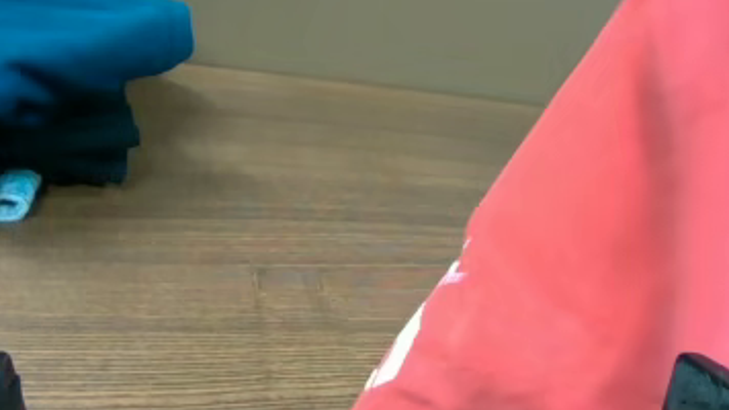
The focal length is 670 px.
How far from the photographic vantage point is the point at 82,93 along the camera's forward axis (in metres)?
0.353

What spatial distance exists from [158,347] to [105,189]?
13.6 centimetres

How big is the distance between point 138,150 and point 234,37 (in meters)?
0.181

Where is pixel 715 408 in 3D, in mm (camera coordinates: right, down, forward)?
(44, 25, 86)

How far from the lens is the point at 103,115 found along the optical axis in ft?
1.239

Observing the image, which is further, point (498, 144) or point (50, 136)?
point (498, 144)

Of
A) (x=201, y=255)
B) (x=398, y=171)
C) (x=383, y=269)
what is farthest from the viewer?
(x=398, y=171)

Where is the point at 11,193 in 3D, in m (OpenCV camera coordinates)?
(-0.199, -0.007, 0.368)

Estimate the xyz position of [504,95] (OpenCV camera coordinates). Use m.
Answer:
(0.148, -0.117, 0.701)

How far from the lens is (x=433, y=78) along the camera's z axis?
26.37 inches

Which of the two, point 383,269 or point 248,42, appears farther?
point 248,42

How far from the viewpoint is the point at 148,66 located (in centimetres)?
37.2

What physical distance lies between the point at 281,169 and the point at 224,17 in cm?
18.2

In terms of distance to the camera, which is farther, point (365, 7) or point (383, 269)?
point (365, 7)

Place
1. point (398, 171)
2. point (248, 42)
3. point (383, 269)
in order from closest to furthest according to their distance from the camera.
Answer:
point (383, 269), point (398, 171), point (248, 42)

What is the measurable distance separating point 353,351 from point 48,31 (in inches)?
9.13

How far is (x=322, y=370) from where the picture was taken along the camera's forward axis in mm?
341

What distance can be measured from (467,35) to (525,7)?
0.203ft

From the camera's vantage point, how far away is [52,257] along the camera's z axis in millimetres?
359

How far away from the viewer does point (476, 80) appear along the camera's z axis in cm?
68.3

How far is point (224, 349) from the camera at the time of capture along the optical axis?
13.24 inches

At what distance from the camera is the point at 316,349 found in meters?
0.351

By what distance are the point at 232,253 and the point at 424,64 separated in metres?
0.339
